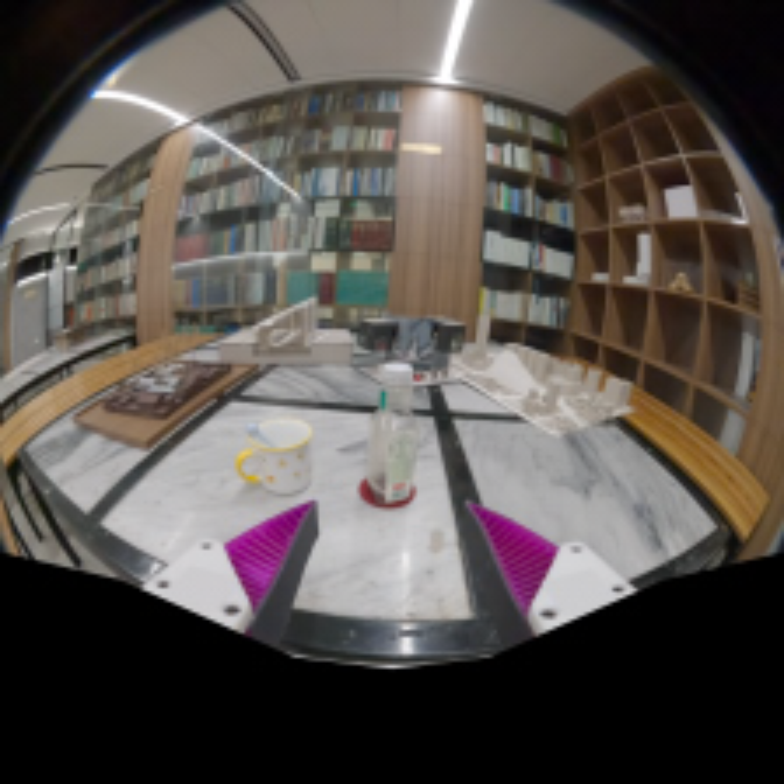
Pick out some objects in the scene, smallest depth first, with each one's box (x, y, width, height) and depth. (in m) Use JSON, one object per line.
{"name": "clear bottle", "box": [368, 364, 52, 140], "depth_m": 0.402}
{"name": "white mug", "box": [234, 420, 78, 74], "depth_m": 0.488}
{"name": "brown architectural model", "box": [105, 360, 126, 60], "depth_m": 0.620}
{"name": "white architectural model", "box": [455, 329, 179, 105], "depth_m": 0.812}
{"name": "white architectural model", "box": [217, 298, 137, 66], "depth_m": 1.143}
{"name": "wooden bookshelf", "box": [480, 94, 126, 256], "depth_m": 2.114}
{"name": "wooden bookshelf", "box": [172, 84, 230, 248], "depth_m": 2.335}
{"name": "book", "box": [318, 273, 18, 31], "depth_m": 2.467}
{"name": "book", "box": [287, 270, 31, 34], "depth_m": 2.473}
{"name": "book", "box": [336, 270, 52, 38], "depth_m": 2.488}

